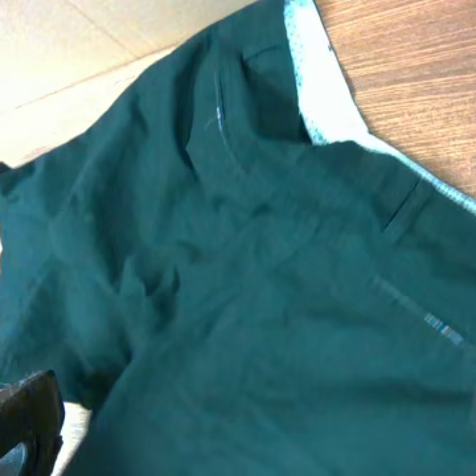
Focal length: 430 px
> Measure the sideways offset of the dark cloth at (262, 298) from the jaws. (Unit: centimeters) Tell me briefly.
I'd say 1.4 cm left.
> What's the remaining forward stroke to the dark cloth at (262, 298) (centimeters)? Tell me briefly.
Still 22.3 cm.
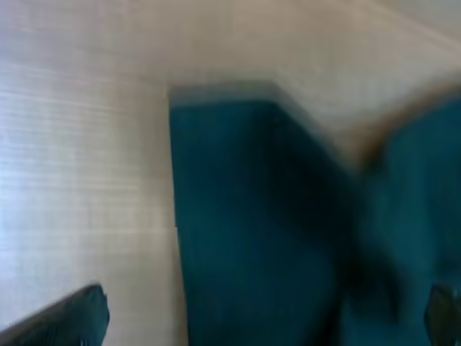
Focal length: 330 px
> Measure the sideways offset of the navy cloth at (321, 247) from the jaws. (Unit: centimeters) Tell me briefly.
I'd say 3.4 cm right.
> What's the remaining forward stroke to the navy cloth (centimeters)? Tell me briefly.
Still 10.2 cm.
